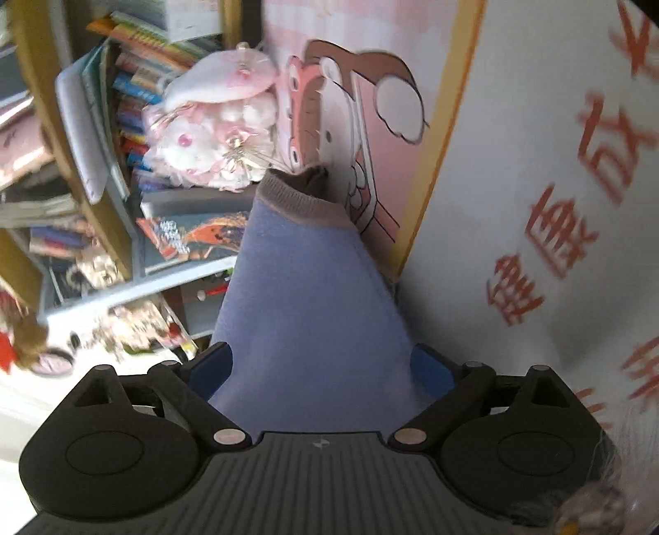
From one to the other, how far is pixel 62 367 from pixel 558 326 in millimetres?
1703

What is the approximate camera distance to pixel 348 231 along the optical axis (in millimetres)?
188

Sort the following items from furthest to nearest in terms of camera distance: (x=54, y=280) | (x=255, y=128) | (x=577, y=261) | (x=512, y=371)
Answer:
(x=54, y=280)
(x=255, y=128)
(x=512, y=371)
(x=577, y=261)

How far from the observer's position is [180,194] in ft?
1.581

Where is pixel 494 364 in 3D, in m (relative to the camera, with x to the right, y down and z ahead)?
(0.087, 0.044, 0.129)

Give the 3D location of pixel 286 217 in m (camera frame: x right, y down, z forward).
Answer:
(-0.021, -0.037, 0.195)

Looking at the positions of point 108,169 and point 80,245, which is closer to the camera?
point 108,169

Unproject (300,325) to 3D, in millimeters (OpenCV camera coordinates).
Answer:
(-10, 26, 158)

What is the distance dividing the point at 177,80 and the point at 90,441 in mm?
388

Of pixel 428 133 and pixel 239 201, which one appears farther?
pixel 239 201

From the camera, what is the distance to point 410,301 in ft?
0.636

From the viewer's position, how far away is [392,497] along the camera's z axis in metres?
0.040

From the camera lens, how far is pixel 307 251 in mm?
180

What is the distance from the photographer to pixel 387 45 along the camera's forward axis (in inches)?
5.05

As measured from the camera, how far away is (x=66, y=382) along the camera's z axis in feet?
3.660

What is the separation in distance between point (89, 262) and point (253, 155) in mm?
419

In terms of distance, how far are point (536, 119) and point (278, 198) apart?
0.161 m

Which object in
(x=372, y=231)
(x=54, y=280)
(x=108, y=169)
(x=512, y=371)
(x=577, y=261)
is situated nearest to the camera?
(x=577, y=261)

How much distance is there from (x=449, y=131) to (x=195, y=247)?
0.537 m

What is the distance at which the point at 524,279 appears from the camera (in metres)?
0.103

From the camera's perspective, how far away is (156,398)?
0.245 feet

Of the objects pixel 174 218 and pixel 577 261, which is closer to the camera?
pixel 577 261

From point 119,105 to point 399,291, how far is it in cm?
49.1
